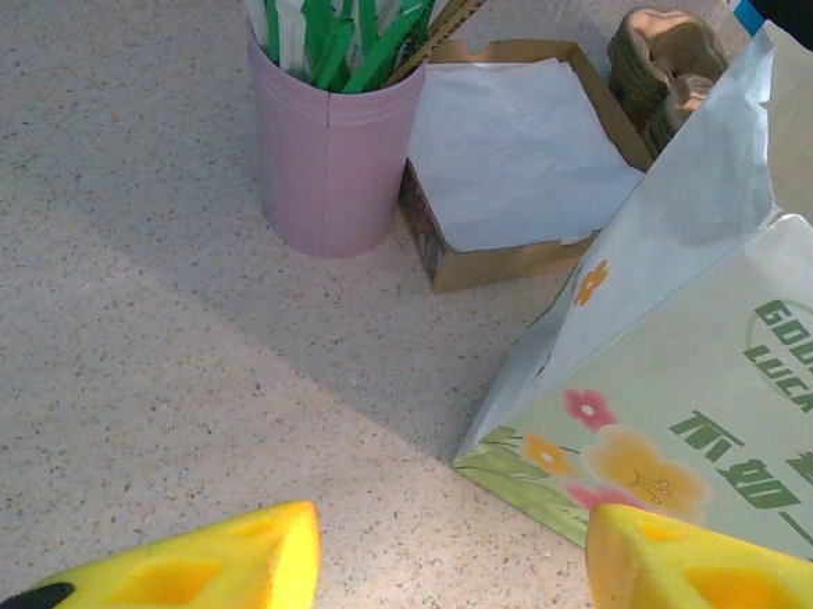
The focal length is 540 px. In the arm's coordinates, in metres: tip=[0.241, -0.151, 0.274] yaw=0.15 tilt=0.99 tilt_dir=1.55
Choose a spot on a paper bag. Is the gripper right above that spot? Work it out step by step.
Paper bag: at (699, 381)
Spot straight below the gripper: (343, 594)
Error right in the image ≈ 0.093 m
Error up in the image ≈ 0.056 m
Image right, in the arm's axes = (cos(yaw), sin(yaw)) = (cos(0.15), sin(0.15)) = (0.989, 0.149)
Image up, in the arm's axes = (-sin(yaw), cos(yaw)) = (-0.149, 0.989)
Move = error right × image right + error up × image up = 0.093 × (0.989, 0.149) + 0.056 × (-0.149, 0.989) = (0.084, 0.069) m
New position = tip + move = (0.241, -0.151) + (0.084, 0.069) = (0.325, -0.082) m
Distance to move = √(0.084² + 0.069²) = 0.109 m
Lined up (within 0.02 m)? 0.109 ≥ 0.02, so no
